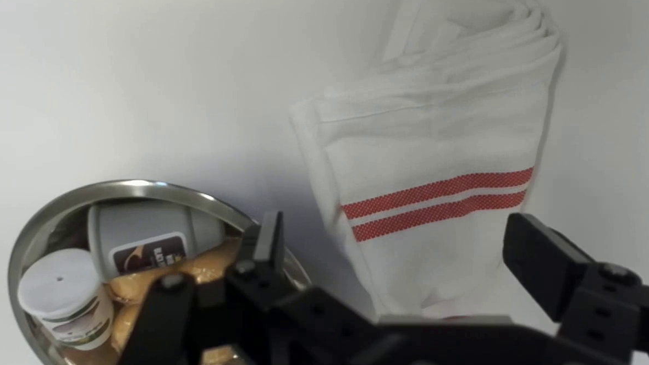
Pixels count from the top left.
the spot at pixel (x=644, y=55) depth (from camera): 22.2 centimeters
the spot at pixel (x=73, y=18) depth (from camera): 23.2 centimeters
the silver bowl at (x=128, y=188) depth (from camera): 21.7 centimeters
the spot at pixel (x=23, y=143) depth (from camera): 26.9 centimeters
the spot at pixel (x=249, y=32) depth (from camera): 22.9 centimeters
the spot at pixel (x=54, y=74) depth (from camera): 24.7 centimeters
